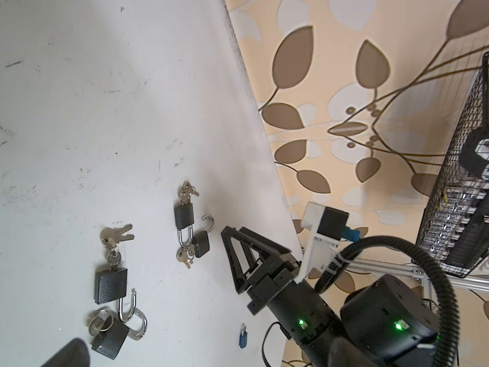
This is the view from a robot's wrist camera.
Operator: Turn the image a quarter turn anticlockwise: which of the small silver key at (x=188, y=191) or the black padlock at (x=111, y=279) is then nearer the right-hand edge?
Robot: the black padlock
Operator: Numbering them 1 and 2 from the left in this photo, which gets number 1, the black padlock at (x=111, y=279) or the small silver key at (x=188, y=191)?
Robot: the black padlock
Operator: Two claims: the black padlock at (x=111, y=279) is to the left of the small silver key at (x=188, y=191), or the black padlock at (x=111, y=279) is to the right of the small silver key at (x=188, y=191), from the camera's view. Which direction appears in the false claim: left or right?
Robot: right
